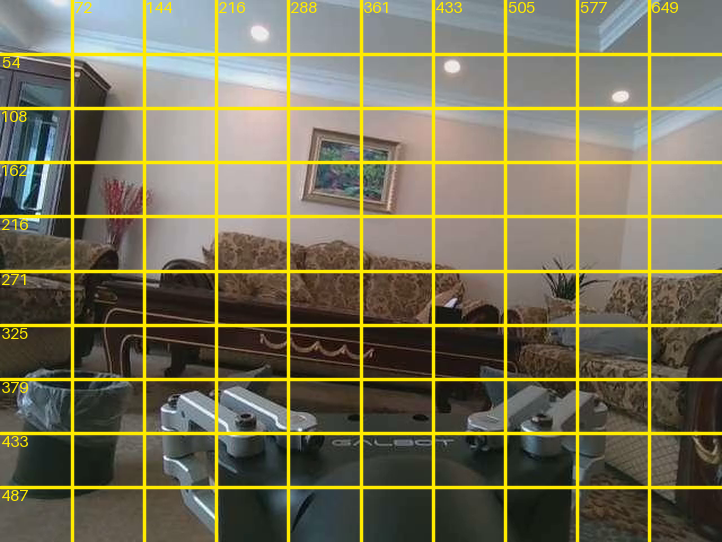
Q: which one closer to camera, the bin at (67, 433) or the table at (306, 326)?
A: The bin
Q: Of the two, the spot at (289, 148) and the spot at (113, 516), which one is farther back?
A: The spot at (289, 148)
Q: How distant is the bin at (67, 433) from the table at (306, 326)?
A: 0.89 m
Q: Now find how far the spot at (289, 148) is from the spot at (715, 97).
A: 3.37 m
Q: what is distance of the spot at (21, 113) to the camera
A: 3.40 m
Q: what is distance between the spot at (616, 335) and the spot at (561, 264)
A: 1.88 m
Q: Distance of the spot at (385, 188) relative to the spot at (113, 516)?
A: 3.33 m
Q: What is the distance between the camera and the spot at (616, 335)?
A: 2.27 m
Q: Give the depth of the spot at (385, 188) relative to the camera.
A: 3.95 m
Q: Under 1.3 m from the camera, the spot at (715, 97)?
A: No
